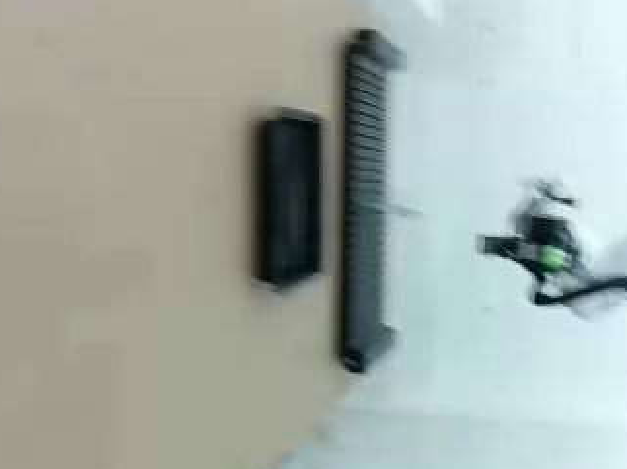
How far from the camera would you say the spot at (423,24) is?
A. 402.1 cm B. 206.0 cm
B
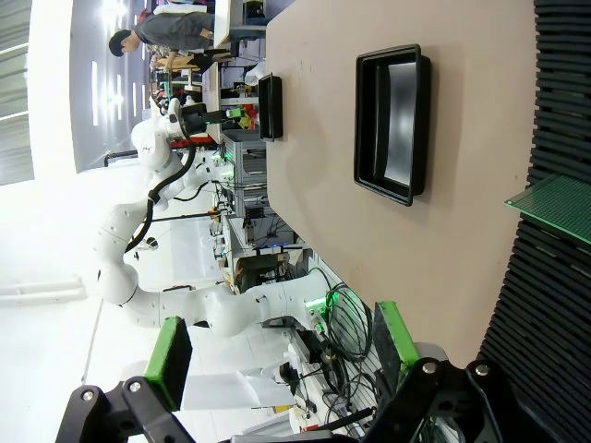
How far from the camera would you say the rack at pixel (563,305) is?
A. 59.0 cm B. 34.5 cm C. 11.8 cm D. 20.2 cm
D
